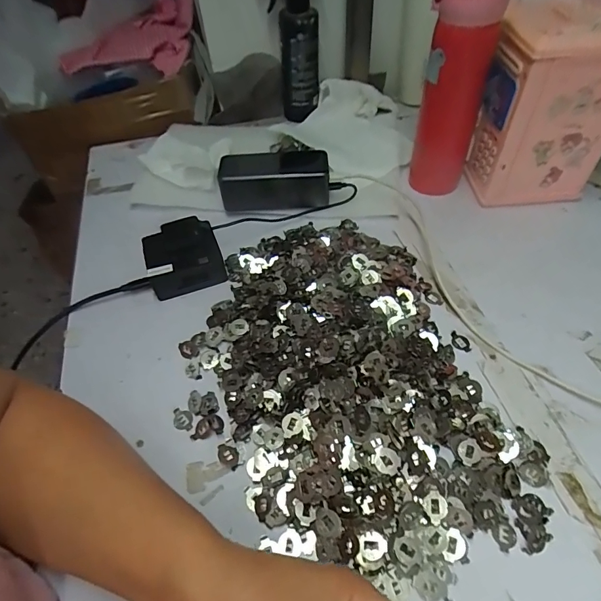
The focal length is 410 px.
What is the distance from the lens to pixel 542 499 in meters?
0.30

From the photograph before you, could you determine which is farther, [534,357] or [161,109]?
[161,109]

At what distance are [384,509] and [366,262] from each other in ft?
0.78

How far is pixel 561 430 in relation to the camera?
0.33 meters

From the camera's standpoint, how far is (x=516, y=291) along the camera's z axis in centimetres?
42.6

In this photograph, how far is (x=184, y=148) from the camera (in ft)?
1.83

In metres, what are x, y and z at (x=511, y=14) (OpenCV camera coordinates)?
(0.220, -0.298, 0.426)

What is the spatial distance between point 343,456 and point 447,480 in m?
0.08

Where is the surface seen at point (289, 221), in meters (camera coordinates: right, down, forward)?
(-0.013, -0.097, 0.500)

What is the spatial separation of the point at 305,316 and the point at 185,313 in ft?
0.45

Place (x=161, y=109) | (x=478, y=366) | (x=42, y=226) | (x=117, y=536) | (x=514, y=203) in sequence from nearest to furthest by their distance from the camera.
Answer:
(x=117, y=536)
(x=478, y=366)
(x=514, y=203)
(x=161, y=109)
(x=42, y=226)

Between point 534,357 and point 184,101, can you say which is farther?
point 184,101

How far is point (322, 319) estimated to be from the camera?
0.37m

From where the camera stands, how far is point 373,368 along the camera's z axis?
33.8 cm

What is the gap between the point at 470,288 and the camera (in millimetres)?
427

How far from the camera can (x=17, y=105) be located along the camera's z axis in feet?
2.02

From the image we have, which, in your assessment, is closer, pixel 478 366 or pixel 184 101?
pixel 478 366

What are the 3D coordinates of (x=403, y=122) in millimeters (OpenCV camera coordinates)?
(163, -284, 650)

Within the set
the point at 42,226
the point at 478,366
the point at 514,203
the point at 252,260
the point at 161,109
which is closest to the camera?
the point at 478,366

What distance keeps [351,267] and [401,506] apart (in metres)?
0.23

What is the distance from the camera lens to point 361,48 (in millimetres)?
615

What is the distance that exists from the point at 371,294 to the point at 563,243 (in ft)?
0.81

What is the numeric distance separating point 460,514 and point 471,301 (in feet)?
0.68
